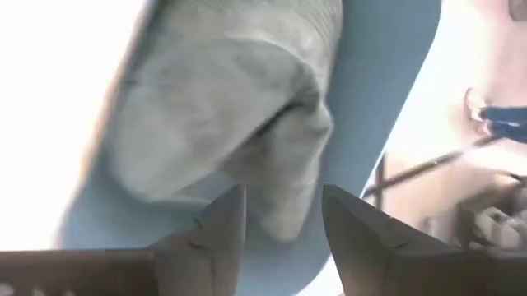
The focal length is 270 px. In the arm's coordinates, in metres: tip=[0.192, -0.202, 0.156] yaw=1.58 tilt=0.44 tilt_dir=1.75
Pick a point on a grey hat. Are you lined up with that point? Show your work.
Grey hat: at (223, 123)
Spot straight below the gripper: (231, 149)
Error right in the image ≈ -0.004 m
Error up in the image ≈ 0.017 m
Image right, in the arm's axes = (cos(yaw), sin(yaw)) = (cos(1.58), sin(1.58)) = (-0.009, 1.000)
Image up, in the arm's axes = (-sin(yaw), cos(yaw)) = (-1.000, -0.009)
Move = error right × image right + error up × image up = -0.004 × (-0.009, 1.000) + 0.017 × (-1.000, -0.009) = (-0.017, -0.004) m
Goal = tip + move = (0.192, -0.202) + (-0.017, -0.004) = (0.175, -0.206) m
Length of the move = √((-0.017)² + (-0.004)²) = 0.017 m
Lined up (within 0.02 m)? 0.017 < 0.02, so yes
